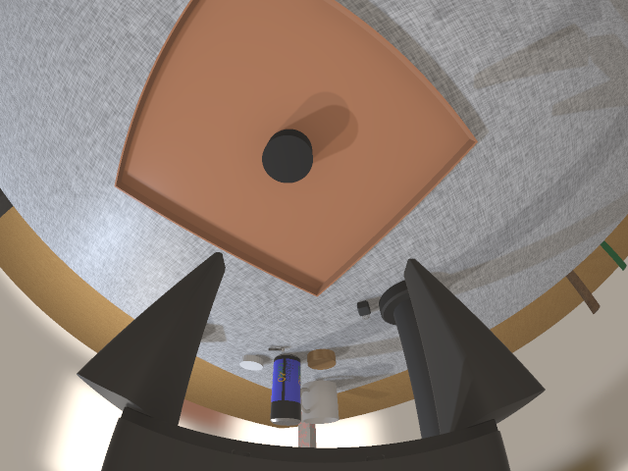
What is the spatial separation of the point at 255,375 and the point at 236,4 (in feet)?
2.088

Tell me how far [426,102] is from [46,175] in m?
0.483

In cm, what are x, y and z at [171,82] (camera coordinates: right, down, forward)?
(-12.7, -13.5, 16.6)

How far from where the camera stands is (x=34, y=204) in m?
0.219

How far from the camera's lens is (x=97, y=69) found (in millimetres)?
142

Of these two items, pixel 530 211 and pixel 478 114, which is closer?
pixel 478 114

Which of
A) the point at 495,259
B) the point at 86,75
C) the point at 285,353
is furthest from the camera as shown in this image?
the point at 285,353

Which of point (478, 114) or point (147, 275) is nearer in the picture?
point (478, 114)

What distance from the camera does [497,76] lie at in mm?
163

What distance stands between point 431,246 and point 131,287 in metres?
0.450

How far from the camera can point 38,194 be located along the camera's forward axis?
211 millimetres

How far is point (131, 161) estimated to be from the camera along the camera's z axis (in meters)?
0.205

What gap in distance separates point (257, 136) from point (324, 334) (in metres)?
0.322

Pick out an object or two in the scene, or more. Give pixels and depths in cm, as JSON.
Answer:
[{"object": "tray", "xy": [267, 90], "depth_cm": 18.0}, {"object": "cap", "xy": [287, 156], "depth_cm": 19.0}, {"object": "plug", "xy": [364, 309], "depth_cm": 33.4}, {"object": "can", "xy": [287, 391], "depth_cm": 36.9}, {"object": "mug", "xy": [319, 402], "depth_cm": 47.7}, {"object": "cylinder", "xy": [321, 359], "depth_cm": 41.1}]

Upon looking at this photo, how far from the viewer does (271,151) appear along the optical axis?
18.7cm

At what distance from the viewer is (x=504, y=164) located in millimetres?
220

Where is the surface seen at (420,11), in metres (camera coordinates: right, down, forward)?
(0.091, -0.192, 0.137)

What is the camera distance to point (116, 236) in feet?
0.868
